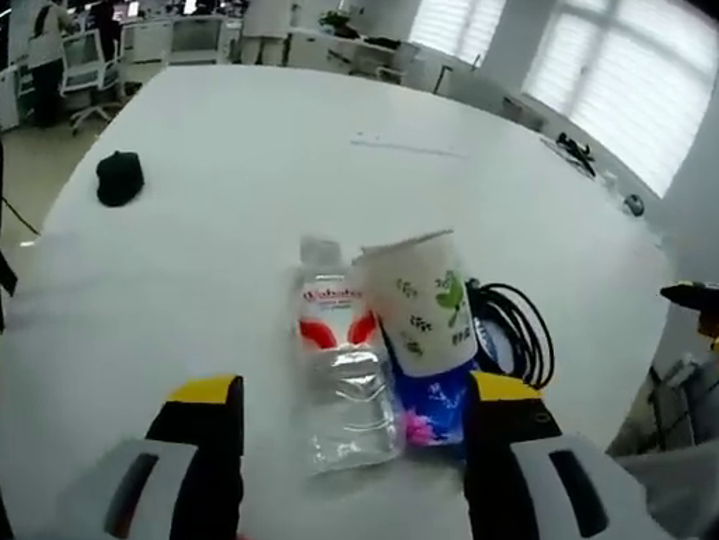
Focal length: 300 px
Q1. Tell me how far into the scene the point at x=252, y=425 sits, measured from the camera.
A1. 6.5 inches

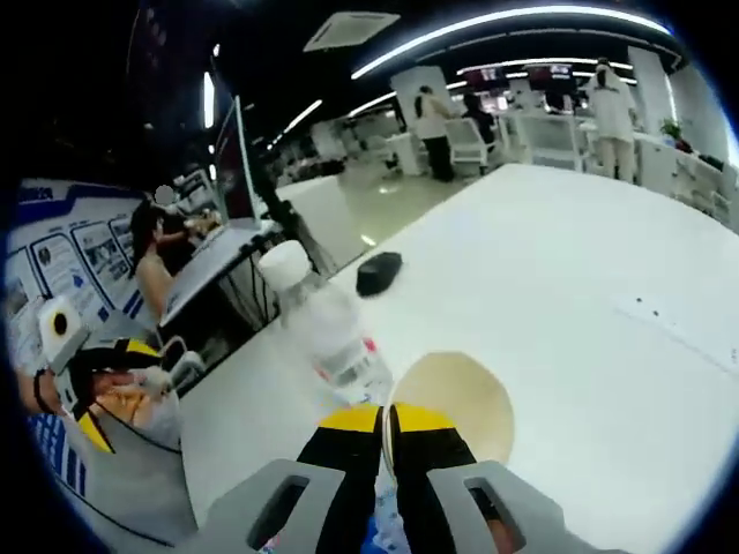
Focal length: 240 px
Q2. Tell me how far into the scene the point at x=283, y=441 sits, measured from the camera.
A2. 8.7 inches

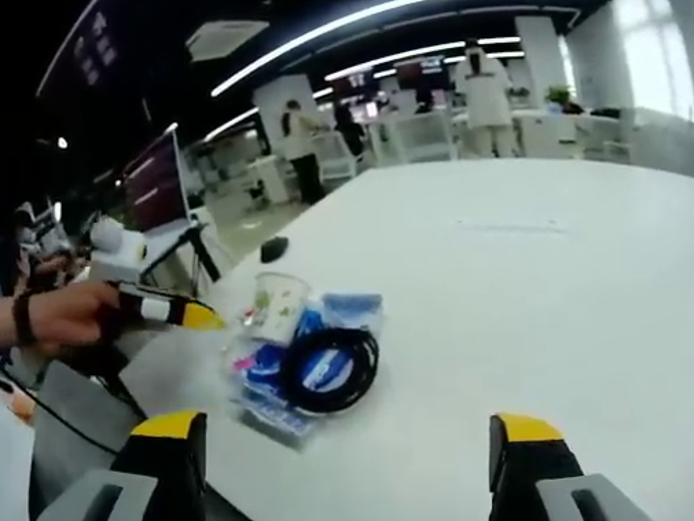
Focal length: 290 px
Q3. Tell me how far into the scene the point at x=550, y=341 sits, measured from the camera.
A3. 10.2 inches

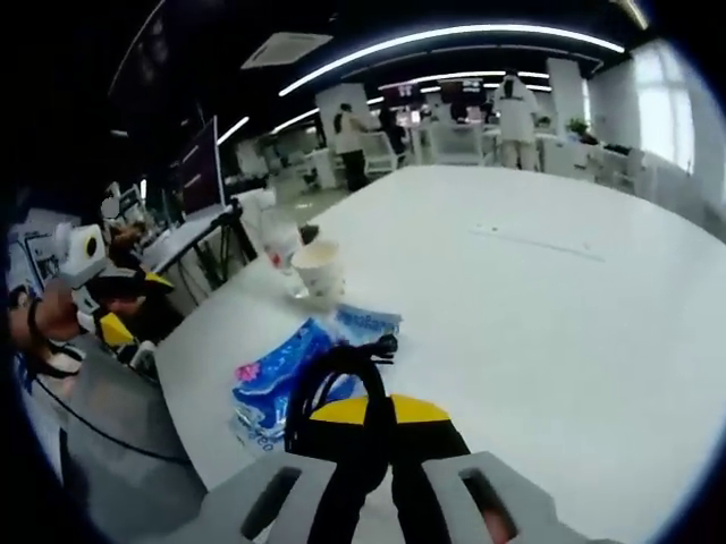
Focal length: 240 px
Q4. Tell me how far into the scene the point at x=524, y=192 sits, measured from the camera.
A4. 22.2 inches

